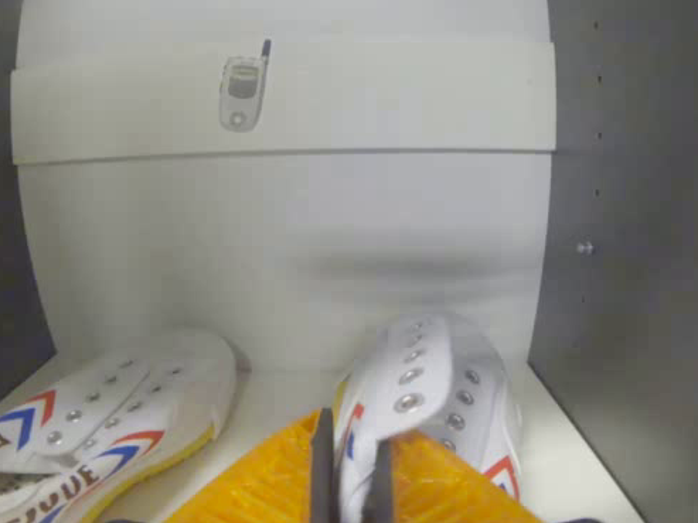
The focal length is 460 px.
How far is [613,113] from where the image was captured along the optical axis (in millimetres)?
172

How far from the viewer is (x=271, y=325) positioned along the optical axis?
28.9 centimetres

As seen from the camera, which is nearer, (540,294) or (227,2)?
(227,2)

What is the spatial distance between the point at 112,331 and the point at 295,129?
0.660 feet

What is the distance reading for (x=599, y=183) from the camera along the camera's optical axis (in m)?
0.194

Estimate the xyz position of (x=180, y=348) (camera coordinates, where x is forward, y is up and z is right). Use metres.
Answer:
(0.258, -0.060, -0.099)

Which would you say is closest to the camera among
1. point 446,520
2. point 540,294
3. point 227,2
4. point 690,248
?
point 446,520

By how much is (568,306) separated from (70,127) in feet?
1.056

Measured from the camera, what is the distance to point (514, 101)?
24.0cm

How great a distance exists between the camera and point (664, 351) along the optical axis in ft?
0.472

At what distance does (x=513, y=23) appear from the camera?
0.744 feet

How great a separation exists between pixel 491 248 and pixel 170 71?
0.748ft

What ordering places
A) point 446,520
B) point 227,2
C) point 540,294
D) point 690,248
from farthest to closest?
point 540,294 → point 227,2 → point 690,248 → point 446,520

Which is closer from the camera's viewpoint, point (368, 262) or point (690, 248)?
point (690, 248)

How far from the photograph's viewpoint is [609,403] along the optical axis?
0.183 m

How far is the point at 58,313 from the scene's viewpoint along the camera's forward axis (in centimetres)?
28.9

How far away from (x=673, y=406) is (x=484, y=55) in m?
0.226

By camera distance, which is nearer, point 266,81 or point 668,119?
point 668,119

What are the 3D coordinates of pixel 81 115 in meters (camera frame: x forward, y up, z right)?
(0.242, 0.101, -0.169)

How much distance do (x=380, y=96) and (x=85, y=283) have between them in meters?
0.236

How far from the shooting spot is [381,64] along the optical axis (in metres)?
0.236

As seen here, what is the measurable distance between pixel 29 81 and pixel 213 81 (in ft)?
0.449

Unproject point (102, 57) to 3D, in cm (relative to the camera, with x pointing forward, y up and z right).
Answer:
(23.1, 14.1, -15.5)
